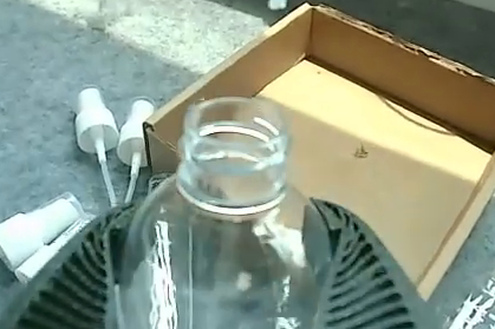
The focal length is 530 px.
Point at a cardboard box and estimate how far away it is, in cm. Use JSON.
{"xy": [406, 138], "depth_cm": 32.4}
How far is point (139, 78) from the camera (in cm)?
35.7
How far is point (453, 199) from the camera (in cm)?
29.3
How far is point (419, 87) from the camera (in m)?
0.335
